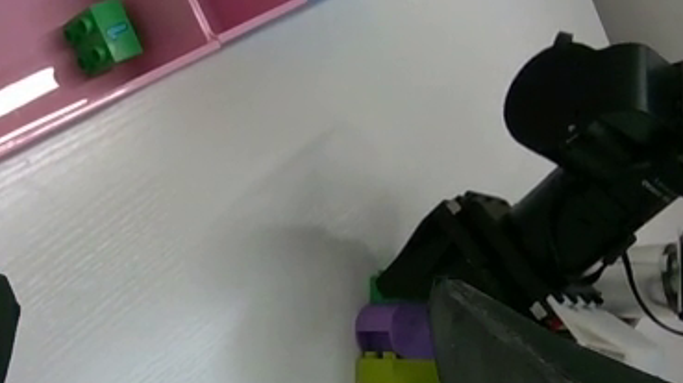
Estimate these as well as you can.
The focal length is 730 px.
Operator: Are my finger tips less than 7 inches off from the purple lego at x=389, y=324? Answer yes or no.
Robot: no
